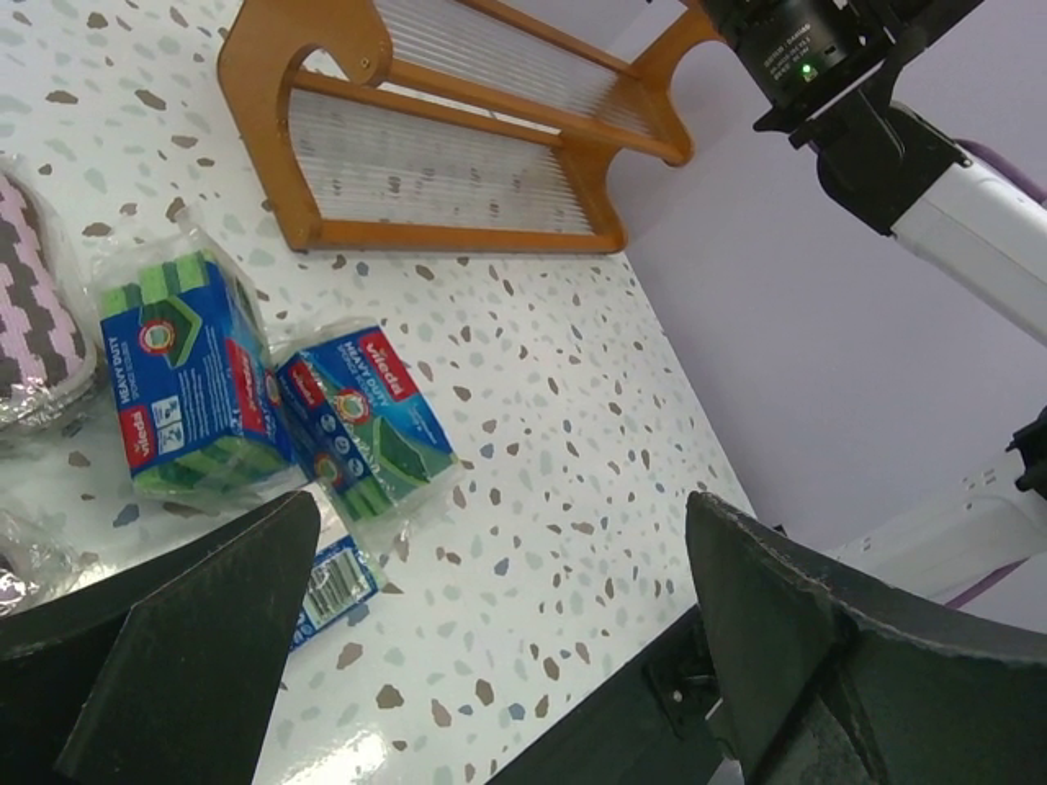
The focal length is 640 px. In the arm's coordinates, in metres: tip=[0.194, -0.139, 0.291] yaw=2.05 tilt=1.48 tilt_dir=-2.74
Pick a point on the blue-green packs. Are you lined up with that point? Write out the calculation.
Blue-green packs: pixel (182, 385)
Spot straight below the gripper: (154, 686)
Offset right in the picture: about -0.046 m (measured in the arm's xy plane; from this camera angle, the point appears right of the landing spot)
Offset up in the picture: about 0.126 m
Picture right, in the arm's axes = (cos(yaw), sin(yaw)) = (cos(2.05), sin(2.05)) = (-0.461, 0.887)
Picture up, in the arm's axes = (-sin(yaw), cos(yaw)) = (-0.887, -0.461)
Move = offset right * picture right + offset up * picture up = -0.046 * (-0.461, 0.887) + 0.126 * (-0.887, -0.461) = (-0.091, -0.099) m
Goal = tip + move = (0.194, -0.139) + (-0.091, -0.099) = (0.103, -0.238) m
Distance to move = sqrt((-0.091)^2 + (-0.099)^2) = 0.134 m
Lined up (within 0.02 m)? 0.134 >= 0.02, so no
